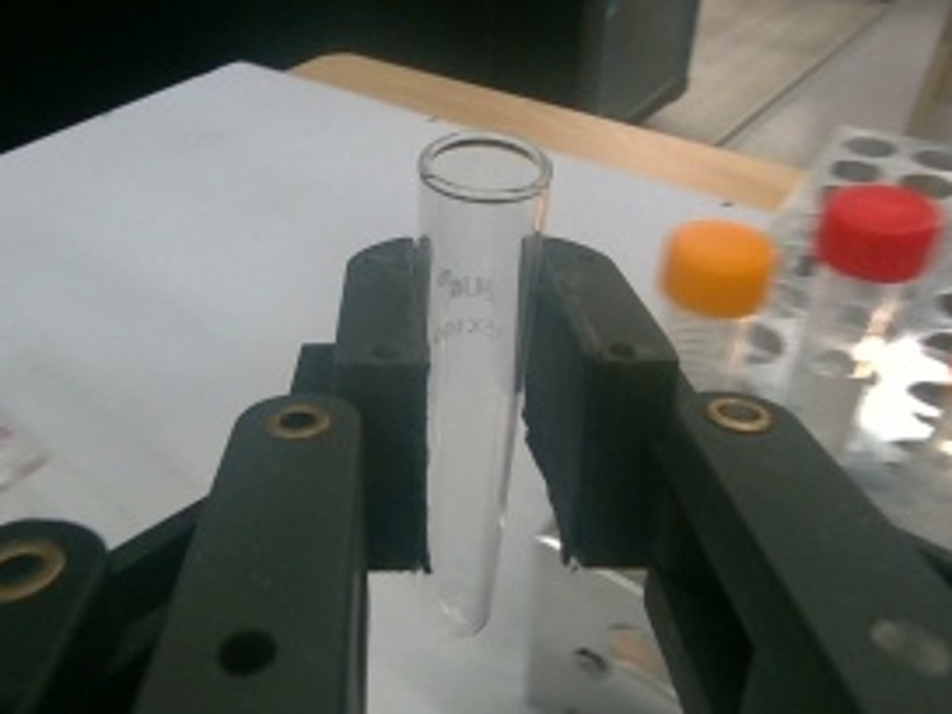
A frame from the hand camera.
**If the orange cap @ (715, 271) were mistakenly moved to exactly where the tube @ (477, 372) is, would it shift to the left or right?**
left

**Which would a lidar pulse from the camera bounce back from sooner: the orange cap @ (715, 271) or the tube?**
the tube

**Suppose a lens blur is added that grows stronger with distance from the camera. Which of the tube or the orange cap @ (715, 271) would be more blurred?**
the orange cap

**Taking x as the pixel column, increasing rightward, which object would argmin over x return: the tube or the orange cap @ (715, 271)?**
the tube

